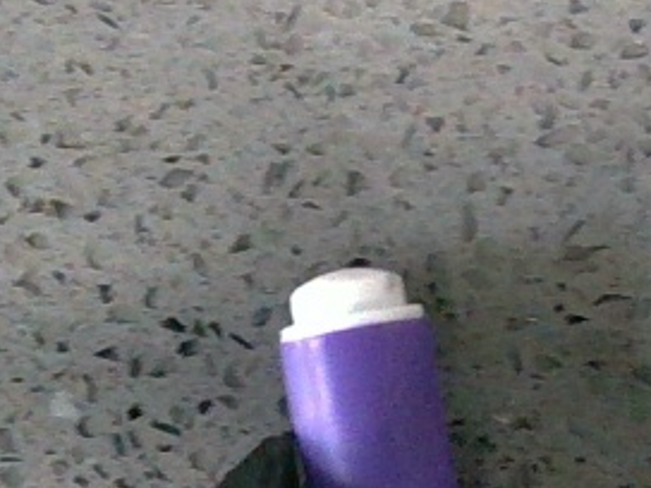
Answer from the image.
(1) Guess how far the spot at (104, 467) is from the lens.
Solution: 113 millimeters
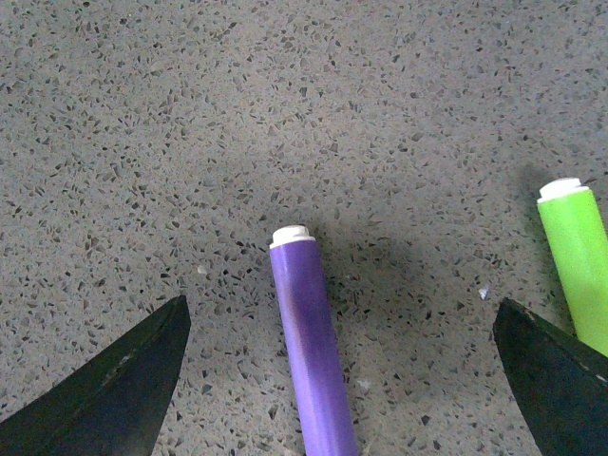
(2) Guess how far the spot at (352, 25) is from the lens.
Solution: 152 millimeters
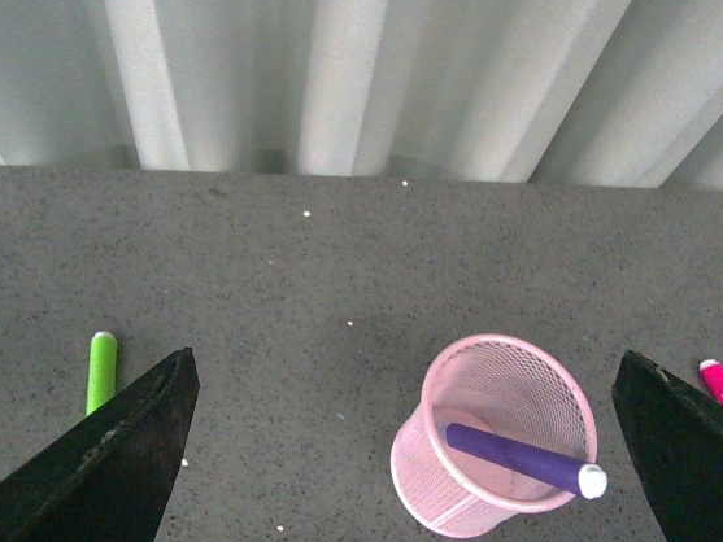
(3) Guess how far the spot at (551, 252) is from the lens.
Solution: 477 millimeters
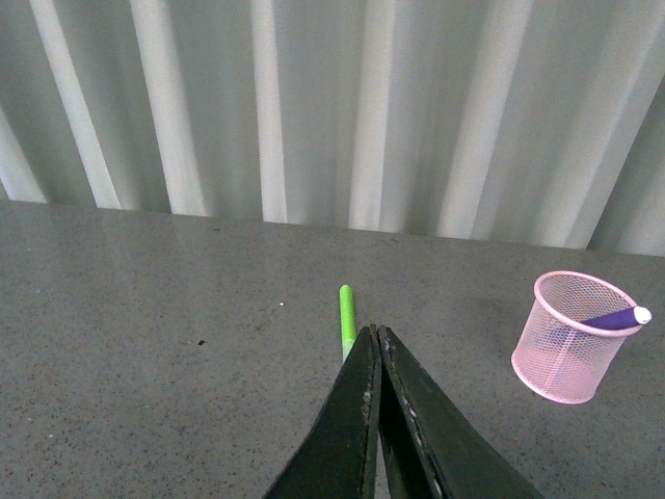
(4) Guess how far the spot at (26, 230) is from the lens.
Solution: 633 millimeters
